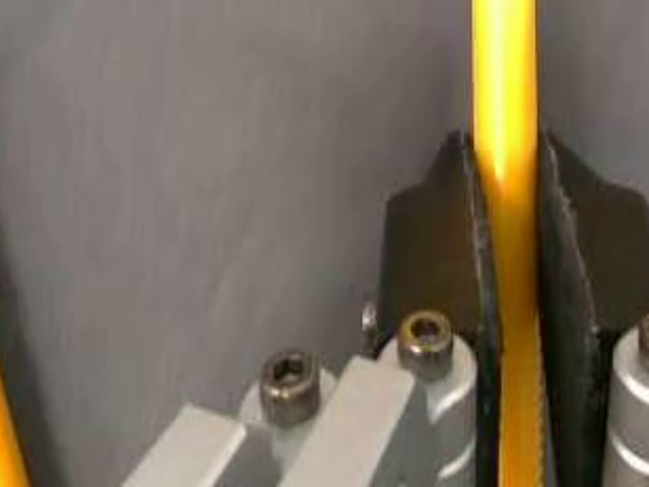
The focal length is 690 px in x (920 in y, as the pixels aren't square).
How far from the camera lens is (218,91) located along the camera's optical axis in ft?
0.475

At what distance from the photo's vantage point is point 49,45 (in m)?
0.144

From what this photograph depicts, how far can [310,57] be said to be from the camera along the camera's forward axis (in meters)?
0.145

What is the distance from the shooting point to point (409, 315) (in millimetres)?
95

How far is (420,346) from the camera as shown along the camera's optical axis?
0.283ft

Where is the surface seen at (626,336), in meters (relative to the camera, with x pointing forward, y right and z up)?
(0.087, 0.040, -0.009)

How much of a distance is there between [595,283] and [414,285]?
26 mm

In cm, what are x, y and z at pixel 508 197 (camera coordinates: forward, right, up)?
(12.6, 3.5, 0.7)

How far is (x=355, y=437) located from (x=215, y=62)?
87mm

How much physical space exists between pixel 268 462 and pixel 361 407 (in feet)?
0.047

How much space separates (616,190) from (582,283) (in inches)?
0.81

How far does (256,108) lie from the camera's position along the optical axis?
145 millimetres

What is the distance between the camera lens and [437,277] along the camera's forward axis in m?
0.101

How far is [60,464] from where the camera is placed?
6.43 inches

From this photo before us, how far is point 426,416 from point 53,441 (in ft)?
0.350

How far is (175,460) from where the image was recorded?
7.7cm

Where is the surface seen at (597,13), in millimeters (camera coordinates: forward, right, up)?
(144, 61, 39)

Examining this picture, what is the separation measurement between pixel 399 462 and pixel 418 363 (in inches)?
0.51
